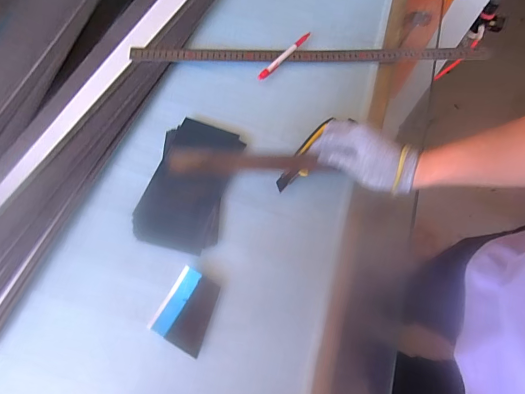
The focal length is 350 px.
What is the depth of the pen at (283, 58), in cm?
59.5
